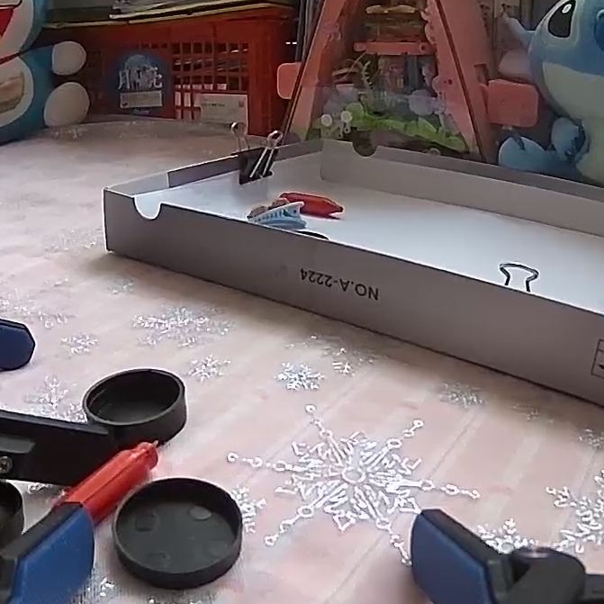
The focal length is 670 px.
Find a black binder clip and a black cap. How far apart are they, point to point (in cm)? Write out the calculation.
Black binder clip: pixel (256, 159), depth ≈ 43.5 cm
Black cap: pixel (178, 532), depth ≈ 16.8 cm
Offset across the image ≈ 17.6 cm
Depth offset = 43.5 - 16.8 = 26.7 cm
Straight-line distance = √(offset across the image² + depth offset²) = √(17.6² + 26.7²) = 32.0 cm
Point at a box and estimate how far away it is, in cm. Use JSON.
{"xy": [410, 312], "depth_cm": 25.7}
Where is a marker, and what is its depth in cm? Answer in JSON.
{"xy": [110, 478], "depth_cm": 17.4}
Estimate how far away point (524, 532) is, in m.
0.171
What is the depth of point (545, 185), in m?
0.408
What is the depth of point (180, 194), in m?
0.390
